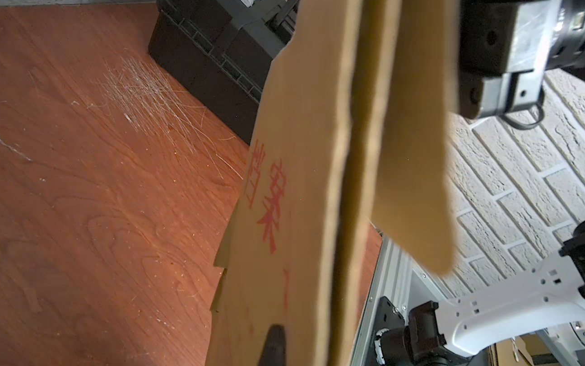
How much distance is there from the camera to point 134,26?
1.738 ft

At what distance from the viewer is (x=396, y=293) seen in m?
0.670

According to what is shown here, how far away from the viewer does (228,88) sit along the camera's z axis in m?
0.515

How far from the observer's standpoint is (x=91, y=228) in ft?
1.153

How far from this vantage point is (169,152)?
461 millimetres

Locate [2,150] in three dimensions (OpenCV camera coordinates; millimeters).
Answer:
(-317, -34, 328)

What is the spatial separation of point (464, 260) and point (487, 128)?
1.062 feet

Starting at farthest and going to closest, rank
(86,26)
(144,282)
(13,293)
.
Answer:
(86,26) > (144,282) > (13,293)

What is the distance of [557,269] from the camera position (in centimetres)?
36.3

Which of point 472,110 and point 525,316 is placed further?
point 525,316

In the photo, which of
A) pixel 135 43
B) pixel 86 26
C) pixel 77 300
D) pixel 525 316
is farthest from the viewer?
pixel 135 43

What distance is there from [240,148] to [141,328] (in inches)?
12.26

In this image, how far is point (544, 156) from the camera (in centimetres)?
59.3

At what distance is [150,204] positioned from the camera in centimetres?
40.6

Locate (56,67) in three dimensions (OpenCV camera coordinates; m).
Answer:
(-0.325, -0.150, 0.406)

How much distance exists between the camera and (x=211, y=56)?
48.0 centimetres

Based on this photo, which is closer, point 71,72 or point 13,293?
point 13,293

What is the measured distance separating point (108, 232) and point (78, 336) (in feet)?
0.336

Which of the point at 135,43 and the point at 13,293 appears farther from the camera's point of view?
the point at 135,43

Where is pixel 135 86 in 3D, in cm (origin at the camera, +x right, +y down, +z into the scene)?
(-25.2, -14.6, 47.5)

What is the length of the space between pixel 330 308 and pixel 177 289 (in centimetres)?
36.1

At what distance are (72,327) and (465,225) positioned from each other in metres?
0.750

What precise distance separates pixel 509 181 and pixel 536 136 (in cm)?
10.1
